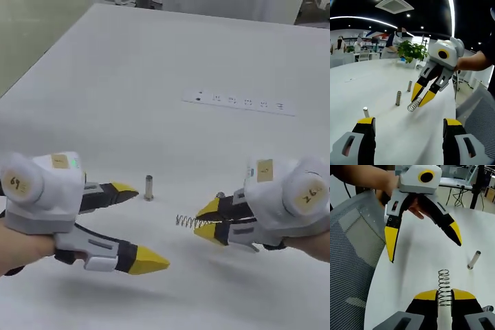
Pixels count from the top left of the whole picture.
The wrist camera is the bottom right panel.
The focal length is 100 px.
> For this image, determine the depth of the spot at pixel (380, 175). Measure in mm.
187 millimetres.
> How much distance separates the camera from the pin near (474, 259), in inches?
7.2 inches.
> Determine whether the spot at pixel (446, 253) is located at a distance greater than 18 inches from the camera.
No.
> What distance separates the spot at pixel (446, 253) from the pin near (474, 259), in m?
0.080 metres.
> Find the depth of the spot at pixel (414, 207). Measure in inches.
9.0 inches.
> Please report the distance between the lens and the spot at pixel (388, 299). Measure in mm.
177 millimetres.
